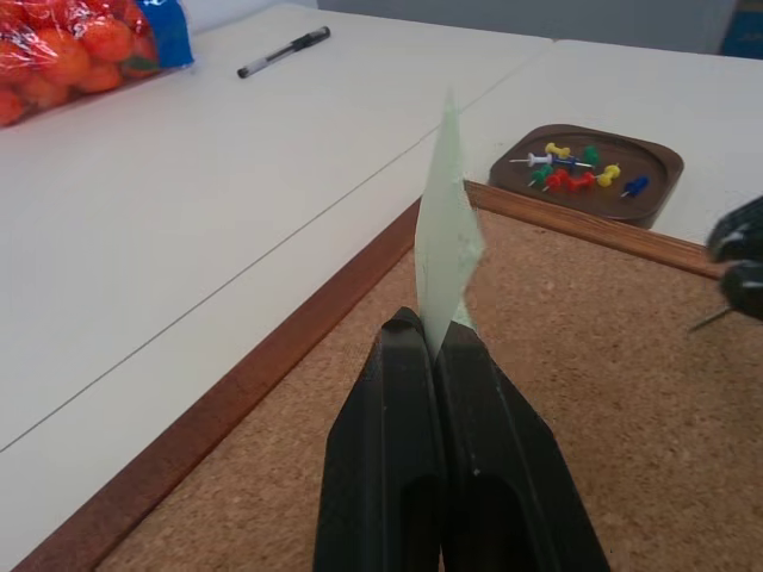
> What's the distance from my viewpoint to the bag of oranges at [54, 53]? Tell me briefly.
39.1 cm.
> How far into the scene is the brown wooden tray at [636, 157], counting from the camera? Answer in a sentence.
It's 26.3 cm away.
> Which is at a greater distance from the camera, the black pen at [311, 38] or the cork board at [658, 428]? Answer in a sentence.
It would be the black pen.
